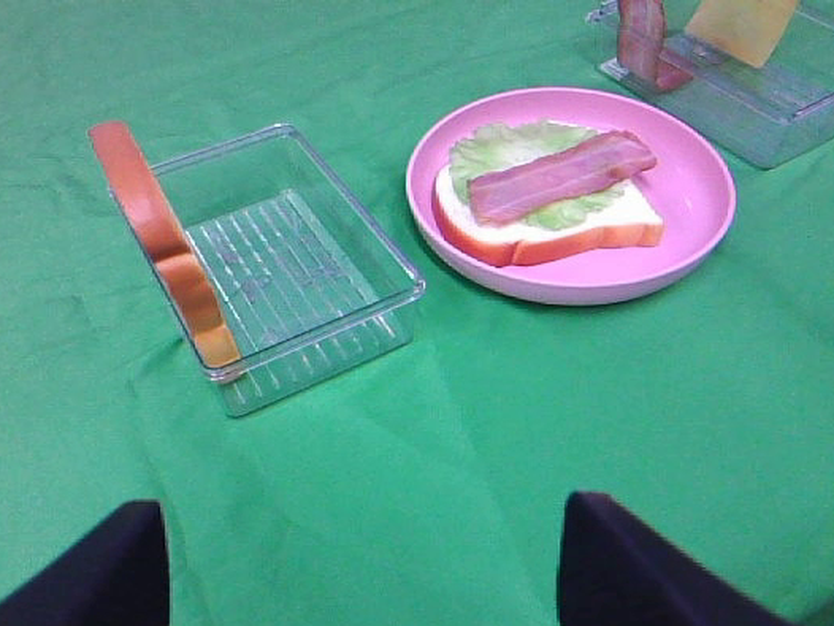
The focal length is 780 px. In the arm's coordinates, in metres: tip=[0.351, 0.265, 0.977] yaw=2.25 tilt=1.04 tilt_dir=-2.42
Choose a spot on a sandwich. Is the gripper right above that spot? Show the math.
Sandwich: pixel (541, 190)
Where the gripper would land: below the picture
Error right in the picture ≈ 0.109 m
Error up in the picture ≈ 0.340 m
Picture right, in the arm's axes = (cos(yaw), sin(yaw)) = (cos(2.25), sin(2.25)) = (-0.628, 0.778)
Picture up, in the arm's axes = (-sin(yaw), cos(yaw)) = (-0.778, -0.628)
Move = error right · picture right + error up · picture up = 0.109 · (-0.628, 0.778) + 0.340 · (-0.778, -0.628) = (-0.333, -0.129) m
New position = tip + move = (0.351, 0.265) + (-0.333, -0.129) = (0.018, 0.136) m
Length of the move = √((-0.333)² + (-0.129)²) = 0.357 m
Lined up (within 0.02 m)? 0.357 ≥ 0.02, so no
